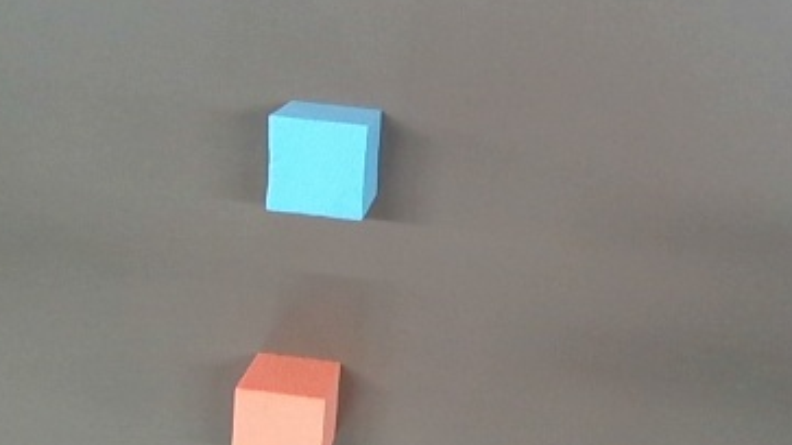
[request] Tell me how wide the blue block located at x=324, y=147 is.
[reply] 0.065 m
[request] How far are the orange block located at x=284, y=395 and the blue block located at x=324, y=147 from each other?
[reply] 0.174 m
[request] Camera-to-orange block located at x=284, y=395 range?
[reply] 0.561 m
